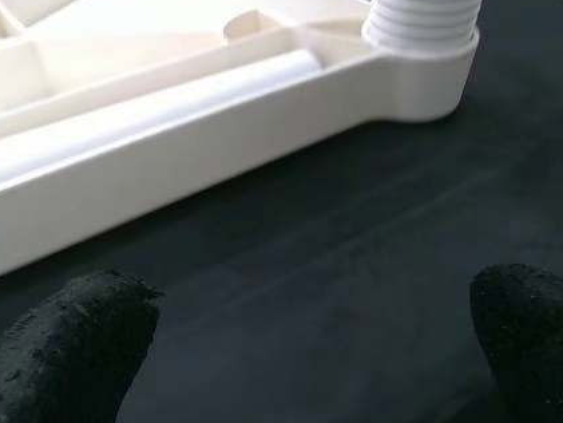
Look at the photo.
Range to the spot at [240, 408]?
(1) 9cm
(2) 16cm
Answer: (2)
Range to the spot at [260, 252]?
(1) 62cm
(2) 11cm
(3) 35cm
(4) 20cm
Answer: (4)
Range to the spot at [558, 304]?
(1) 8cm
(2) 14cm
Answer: (1)
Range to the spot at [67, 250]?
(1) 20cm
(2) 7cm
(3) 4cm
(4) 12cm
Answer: (1)
